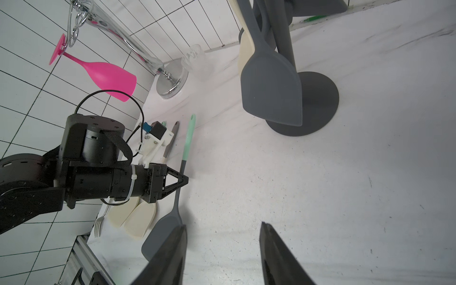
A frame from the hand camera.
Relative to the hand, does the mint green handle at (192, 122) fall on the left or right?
left
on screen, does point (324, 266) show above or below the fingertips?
below
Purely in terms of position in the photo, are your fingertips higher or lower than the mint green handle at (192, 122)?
lower
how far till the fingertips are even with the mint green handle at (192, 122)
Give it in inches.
15.4
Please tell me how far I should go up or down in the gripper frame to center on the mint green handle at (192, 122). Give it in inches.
down by 3.0
